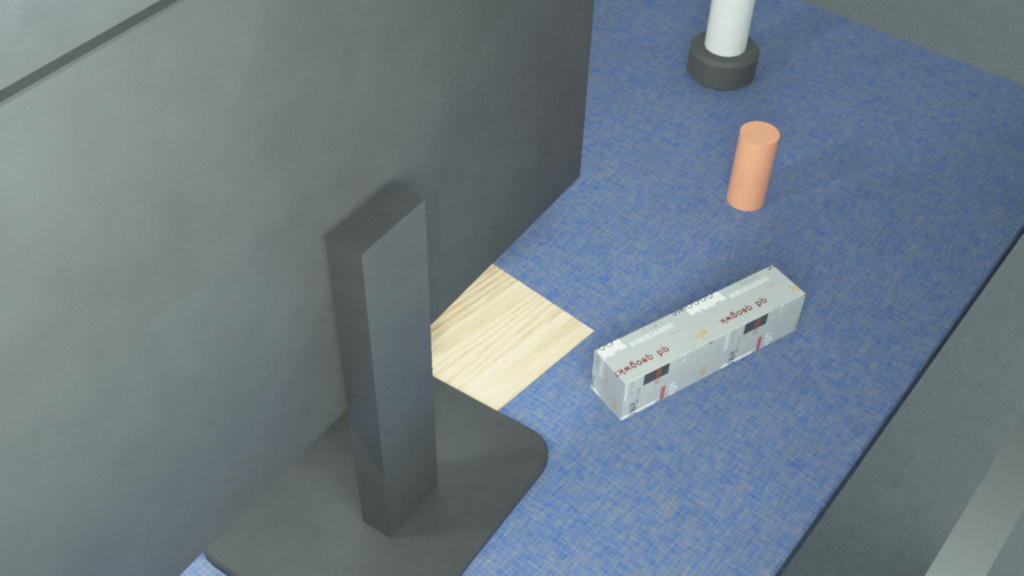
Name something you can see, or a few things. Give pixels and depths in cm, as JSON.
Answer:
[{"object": "cylinder", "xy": [752, 166], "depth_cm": 100.2}]

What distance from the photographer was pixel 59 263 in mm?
436

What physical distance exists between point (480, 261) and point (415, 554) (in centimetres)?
20.7

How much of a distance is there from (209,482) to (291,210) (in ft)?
0.514

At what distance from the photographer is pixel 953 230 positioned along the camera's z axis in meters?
1.025

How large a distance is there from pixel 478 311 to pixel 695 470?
0.231 m

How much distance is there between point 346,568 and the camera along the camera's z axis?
2.458 feet

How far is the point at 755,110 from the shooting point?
45.42 inches

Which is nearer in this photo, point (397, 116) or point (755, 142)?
point (397, 116)

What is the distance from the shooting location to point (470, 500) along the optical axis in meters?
0.790

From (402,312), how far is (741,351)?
0.361 m

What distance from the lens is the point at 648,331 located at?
864 mm

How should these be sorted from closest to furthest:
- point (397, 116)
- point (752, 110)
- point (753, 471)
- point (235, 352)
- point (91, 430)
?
point (91, 430) → point (235, 352) → point (397, 116) → point (753, 471) → point (752, 110)

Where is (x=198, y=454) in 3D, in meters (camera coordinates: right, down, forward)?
(-0.163, 0.086, 0.572)

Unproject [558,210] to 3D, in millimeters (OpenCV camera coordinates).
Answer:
(43, -72, 1034)

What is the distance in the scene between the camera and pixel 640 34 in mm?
1254

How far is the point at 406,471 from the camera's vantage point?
742mm

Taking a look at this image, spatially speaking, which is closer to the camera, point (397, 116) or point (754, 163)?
point (397, 116)
